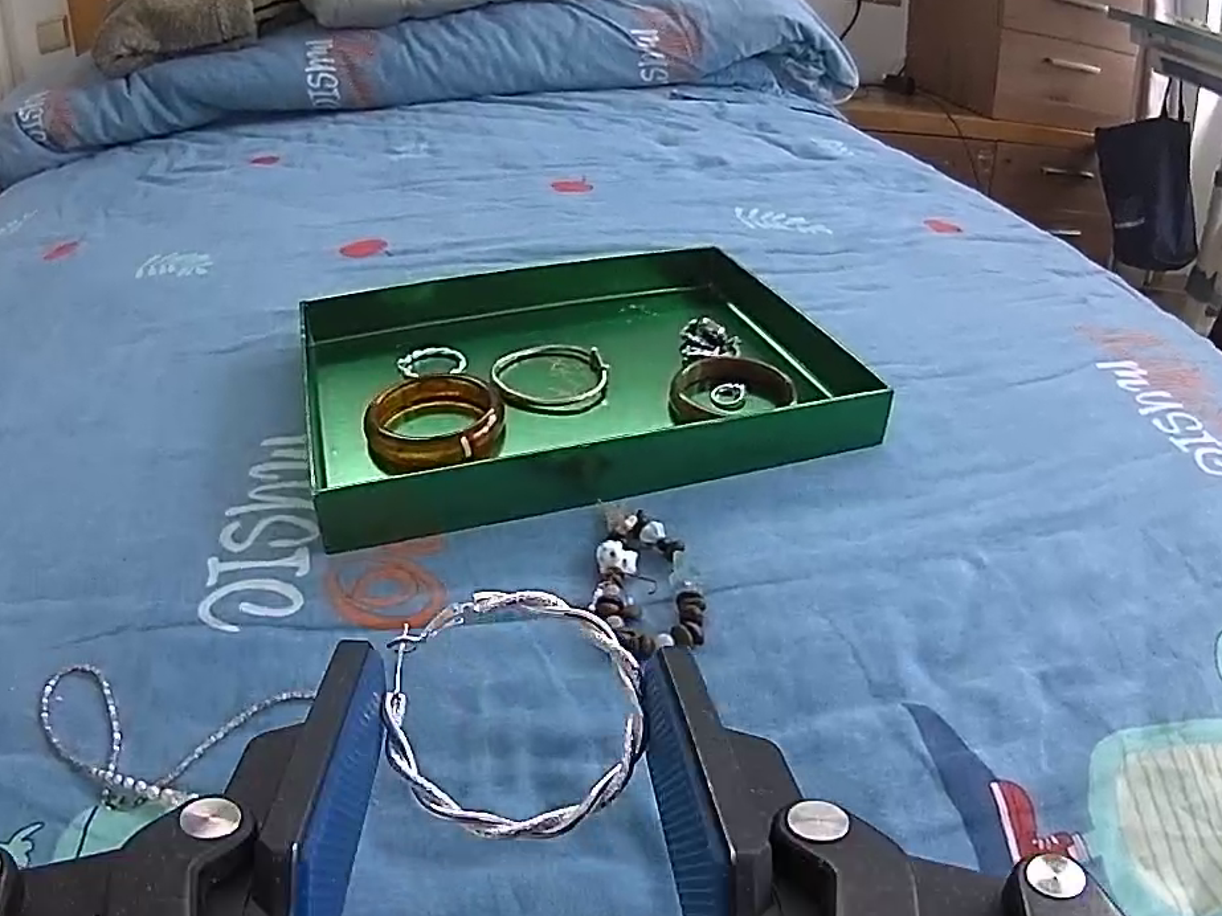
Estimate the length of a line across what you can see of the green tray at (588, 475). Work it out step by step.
Real size ≈ 31.2 cm
Opposite edges: (306, 430), (827, 332)
Size in the image = √((827 − 306)² + (430 − 332)²) = 530 px
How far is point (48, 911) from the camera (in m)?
0.064
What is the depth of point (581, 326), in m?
0.543
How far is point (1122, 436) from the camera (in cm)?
41.1
